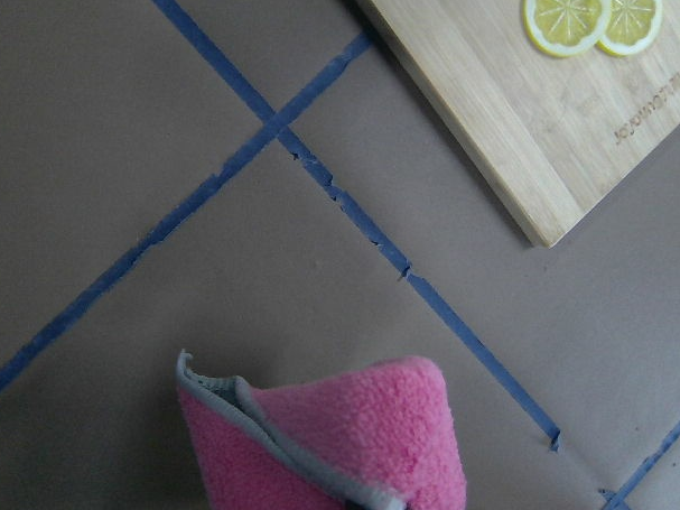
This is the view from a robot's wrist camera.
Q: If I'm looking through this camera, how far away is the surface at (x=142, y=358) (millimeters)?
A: Approximately 313 millimeters.
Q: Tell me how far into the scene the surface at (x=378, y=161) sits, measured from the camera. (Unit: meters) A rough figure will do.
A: The camera is 0.33 meters from the surface at (x=378, y=161).
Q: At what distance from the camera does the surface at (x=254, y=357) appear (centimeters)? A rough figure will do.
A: The surface at (x=254, y=357) sits about 33 centimeters away.
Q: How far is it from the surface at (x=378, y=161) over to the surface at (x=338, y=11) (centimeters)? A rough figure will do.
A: ~9 centimeters
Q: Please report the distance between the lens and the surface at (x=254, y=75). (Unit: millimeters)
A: Around 307 millimeters.
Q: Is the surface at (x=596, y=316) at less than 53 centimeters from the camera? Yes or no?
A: yes
